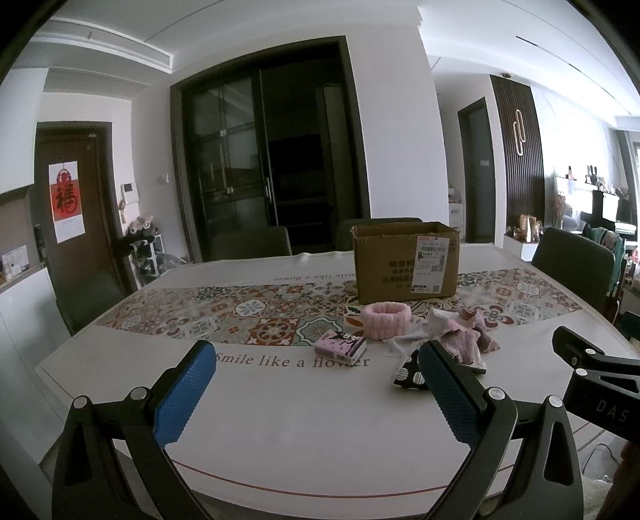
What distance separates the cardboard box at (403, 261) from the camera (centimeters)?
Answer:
Somewhere near 48.9 cm.
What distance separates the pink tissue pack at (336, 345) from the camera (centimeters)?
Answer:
Somewhere near 37.2 cm.
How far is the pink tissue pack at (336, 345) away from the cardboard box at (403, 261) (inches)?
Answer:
Approximately 9.2 in.
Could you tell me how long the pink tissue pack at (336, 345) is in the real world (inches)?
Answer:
Roughly 3.1 in at its longest.
